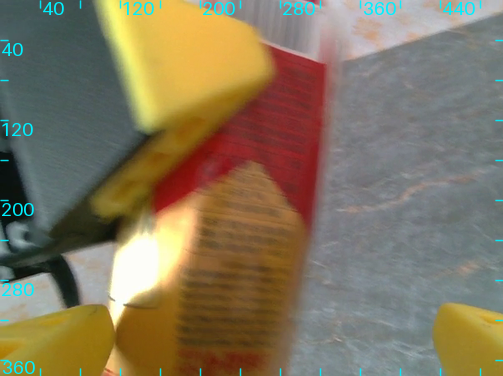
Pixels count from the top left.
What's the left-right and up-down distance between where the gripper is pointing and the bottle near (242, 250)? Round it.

Left by 1 cm, up by 2 cm.

